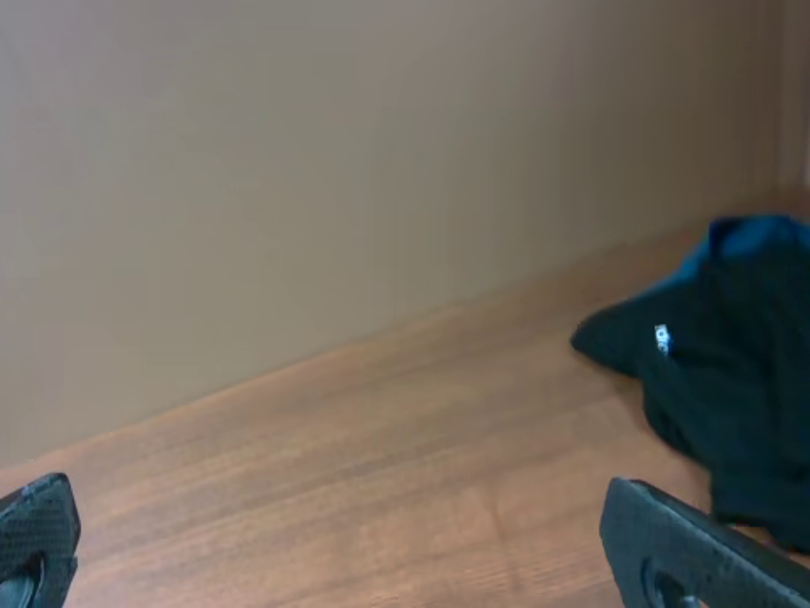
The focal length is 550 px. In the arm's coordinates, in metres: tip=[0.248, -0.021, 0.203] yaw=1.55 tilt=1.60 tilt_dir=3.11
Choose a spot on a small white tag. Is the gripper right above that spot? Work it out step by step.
Small white tag: at (662, 340)
Going straight down, the gripper lands: below the picture
Offset right in the picture ≈ 0.177 m
Offset up in the picture ≈ 0.286 m
Picture right, in the arm's axes = (cos(yaw), sin(yaw)) = (cos(1.55), sin(1.55)) = (0.021, 1.000)
Picture up, in the arm's axes = (-sin(yaw), cos(yaw)) = (-1.000, 0.021)
Move = offset right × picture right + offset up × picture up = 0.177 × (0.021, 1.000) + 0.286 × (-1.000, 0.021) = (-0.282, 0.183) m
Target = tip + move = (0.248, -0.021) + (-0.282, 0.183) = (-0.034, 0.162) m
Distance to move = √((-0.282)² + 0.183²) = 0.336 m
Lined up (within 0.02 m)? 0.336 ≥ 0.02, so no
